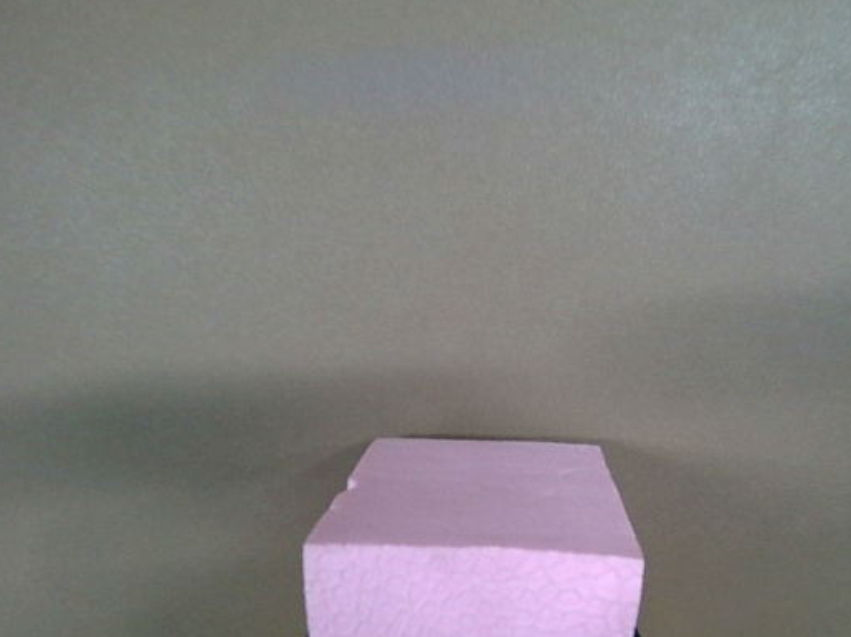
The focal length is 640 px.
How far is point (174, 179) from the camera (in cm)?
16.9
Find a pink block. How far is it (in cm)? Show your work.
Position in the image: (473, 566)
Edge pixels: (308, 605), (638, 605)
Apparent size = 638 − 308 = 330 px
True size ≈ 6.0 cm
Depth = focal length × true size ÷ apparent size = 640 × 6.0 ÷ 330 = 11.6 cm
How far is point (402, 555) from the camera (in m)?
0.12
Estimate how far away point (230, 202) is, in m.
0.17
